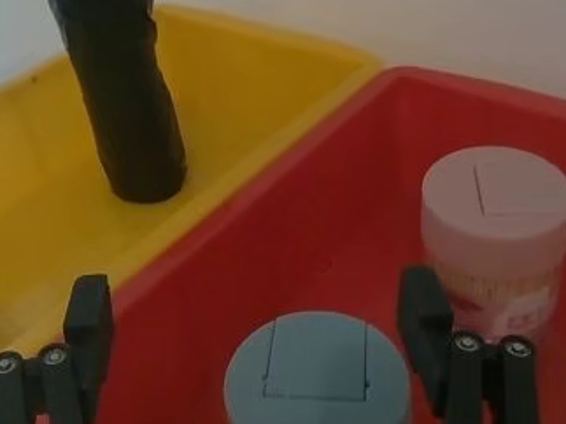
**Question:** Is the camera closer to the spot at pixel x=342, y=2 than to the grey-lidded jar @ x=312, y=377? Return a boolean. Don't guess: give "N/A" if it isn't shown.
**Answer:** false

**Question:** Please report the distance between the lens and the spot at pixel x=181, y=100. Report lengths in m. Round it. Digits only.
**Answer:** 0.46

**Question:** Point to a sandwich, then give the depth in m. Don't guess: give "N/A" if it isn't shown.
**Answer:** N/A

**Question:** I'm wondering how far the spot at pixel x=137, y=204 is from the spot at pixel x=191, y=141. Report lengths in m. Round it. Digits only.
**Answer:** 0.06

